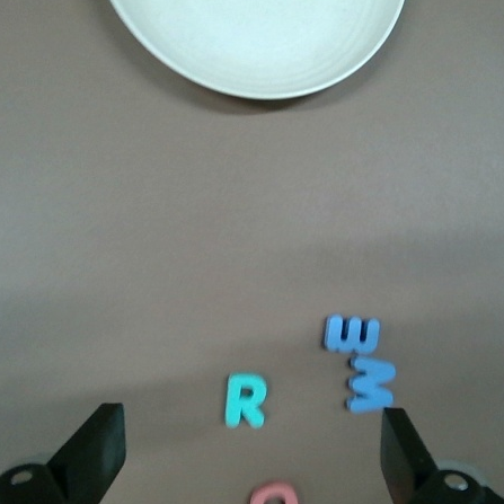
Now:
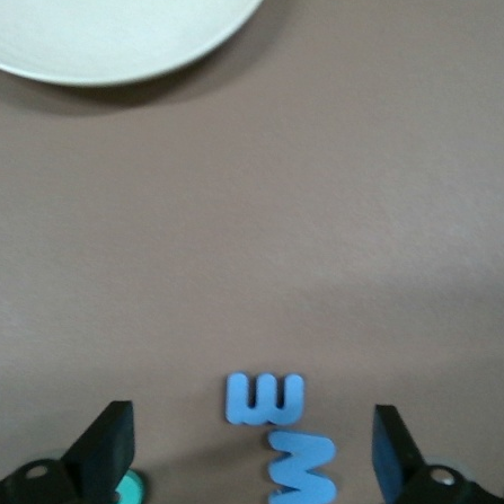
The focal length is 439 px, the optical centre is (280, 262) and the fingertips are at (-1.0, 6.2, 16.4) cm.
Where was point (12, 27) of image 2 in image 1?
[190, 38]
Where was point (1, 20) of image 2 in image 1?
[183, 32]
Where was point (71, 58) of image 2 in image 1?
[229, 67]
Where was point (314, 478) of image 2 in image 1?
[379, 390]
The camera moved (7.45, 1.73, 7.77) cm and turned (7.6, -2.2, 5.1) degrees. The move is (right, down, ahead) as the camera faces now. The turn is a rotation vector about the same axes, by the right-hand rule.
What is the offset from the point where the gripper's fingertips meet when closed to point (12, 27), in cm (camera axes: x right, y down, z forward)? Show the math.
Same point in image 1: (190, 38)
Lens distortion: small
Corrected for the turn = (190, 38) rotated by (-7.6, 2.2, -5.1) degrees = (196, 116)
Parallax in x = 196 - 12 = 184 px
Pixels from centre = 196 - 280 = -84 px
Depth = (focal length * move right - pixels from centre * move ahead) / parallax = (439 * 7.45 - (-84) * 7.77) / 184 = (3270.55 - (-652.68)) / 184 = 3923.23 / 184 = 21.3 cm
Right of the camera ≈ -13.2 cm
Down from the camera ≈ -11.6 cm
From the fingertips = (right, down, depth) - fingertips = (-13.2, -11.6, 21.3) - (-1.0, 6.2, 16.4) = (-12.2, -17.8, 4.9) cm
If I closed now, would that point be between the fingertips? no
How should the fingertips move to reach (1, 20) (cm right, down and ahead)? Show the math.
Same point in image 1: (183, 32)
Lens distortion: small
Corrected for the turn = (183, 32) rotated by (-7.6, 2.2, -5.1) degrees = (189, 111)
Parallax in x = 189 - 1 = 188 px
Pixels from centre = 189 - 280 = -91 px
Depth = (focal length * move right - pixels from centre * move ahead) / parallax = (439 * 7.45 - (-91) * 7.77) / 188 = (3270.55 - (-707.07)) / 188 = 3977.62 / 188 = 21.2 cm
Right of the camera ≈ -13.7 cm
Down from the camera ≈ -11.8 cm
From the fingertips = (right, down, depth) - fingertips = (-13.7, -11.8, 21.2) - (-1.0, 6.2, 16.4) = (-12.7, -18.0, 4.8) cm
If I closed now, would that point be between the fingertips? no
